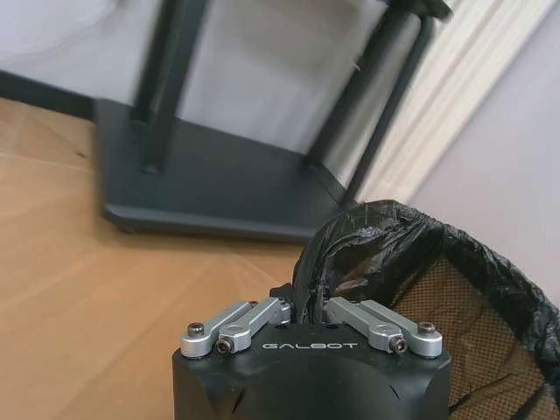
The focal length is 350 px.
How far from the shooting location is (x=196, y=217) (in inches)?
25.50

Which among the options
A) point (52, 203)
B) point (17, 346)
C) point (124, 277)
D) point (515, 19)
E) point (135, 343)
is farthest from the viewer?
point (515, 19)

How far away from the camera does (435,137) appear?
1.12 meters

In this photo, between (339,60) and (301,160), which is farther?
(301,160)

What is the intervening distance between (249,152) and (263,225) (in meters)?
0.34

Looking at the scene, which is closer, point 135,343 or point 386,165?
point 135,343

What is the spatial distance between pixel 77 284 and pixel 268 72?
712mm

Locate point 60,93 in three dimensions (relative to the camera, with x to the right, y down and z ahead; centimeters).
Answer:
(-51.7, -28.5, 80.5)

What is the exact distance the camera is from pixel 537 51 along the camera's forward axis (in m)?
1.06

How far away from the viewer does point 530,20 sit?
97.3 cm

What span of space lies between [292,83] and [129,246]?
0.65 m

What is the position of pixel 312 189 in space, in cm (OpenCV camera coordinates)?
(9.1, -7.3, 100.0)

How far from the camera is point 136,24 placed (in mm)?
772

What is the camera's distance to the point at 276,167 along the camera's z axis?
1.01 m

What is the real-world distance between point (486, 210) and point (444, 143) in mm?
262

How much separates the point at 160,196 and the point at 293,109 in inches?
22.01

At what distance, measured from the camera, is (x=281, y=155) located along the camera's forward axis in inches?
43.00

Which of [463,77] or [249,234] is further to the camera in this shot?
[463,77]

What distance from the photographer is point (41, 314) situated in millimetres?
454

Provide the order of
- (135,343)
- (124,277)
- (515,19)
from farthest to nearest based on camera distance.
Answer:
(515,19)
(124,277)
(135,343)

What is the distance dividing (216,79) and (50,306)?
671 millimetres

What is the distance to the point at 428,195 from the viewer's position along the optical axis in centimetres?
130.9

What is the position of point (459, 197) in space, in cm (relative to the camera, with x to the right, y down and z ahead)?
(63.2, -6.1, 121.8)
